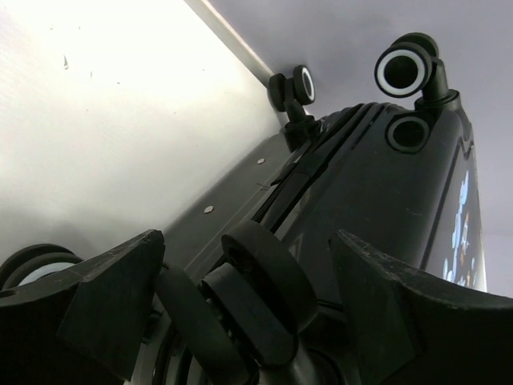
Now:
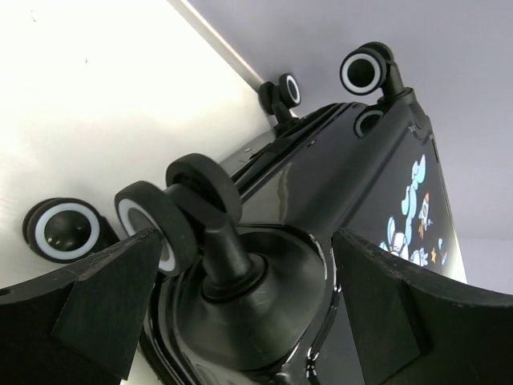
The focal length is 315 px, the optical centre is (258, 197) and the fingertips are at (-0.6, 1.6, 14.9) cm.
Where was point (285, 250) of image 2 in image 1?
[347, 341]
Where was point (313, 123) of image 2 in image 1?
[343, 131]
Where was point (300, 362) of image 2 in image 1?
out of view
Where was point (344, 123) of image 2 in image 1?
[381, 134]
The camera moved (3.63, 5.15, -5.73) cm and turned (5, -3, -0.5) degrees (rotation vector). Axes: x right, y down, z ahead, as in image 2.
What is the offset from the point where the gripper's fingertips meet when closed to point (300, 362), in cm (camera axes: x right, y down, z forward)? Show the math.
In image 1: out of view, so can't triangulate
Depth ≈ 17.4 cm
Right of the camera = (x - centre x) × depth / focal length = (300 - 258) × 17.4 / 315 = 2.3 cm
Down from the camera = (y - centre y) × depth / focal length = (362 - 197) × 17.4 / 315 = 9.1 cm
Offset = (right, down, depth) - fingertips = (2.3, 9.1, 17.4) - (-0.6, 1.6, 14.9) = (2.9, 7.5, 2.5) cm
Between the fingers? no
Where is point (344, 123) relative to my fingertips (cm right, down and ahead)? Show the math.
In image 1: (381, 134)
Lens distortion: small
With the camera's turn undone = (381, 134) rotated by (-5, 3, 0.5) degrees = (399, 162)
Disparity in x = 399 - 344 = 55 px
Pixels from centre = 399 - 258 = 141 px
Depth = (focal length × move right - pixels from centre × move ahead) / disparity = (315 × 3.63 - 141 × (-5.73)) / 55 = (1143.45 - (-807.93)) / 55 = 1951.38 / 55 = 35.5 cm
Right of the camera = (x - centre x) × depth / focal length = (344 - 258) × 35.5 / 315 = 9.7 cm
Down from the camera = (y - centre y) × depth / focal length = (123 - 197) × 35.5 / 315 = -8.3 cm
Offset = (right, down, depth) - fingertips = (9.7, -8.3, 35.5) - (-0.6, 1.6, 14.9) = (10.3, -9.9, 20.6) cm
Between the fingers? no
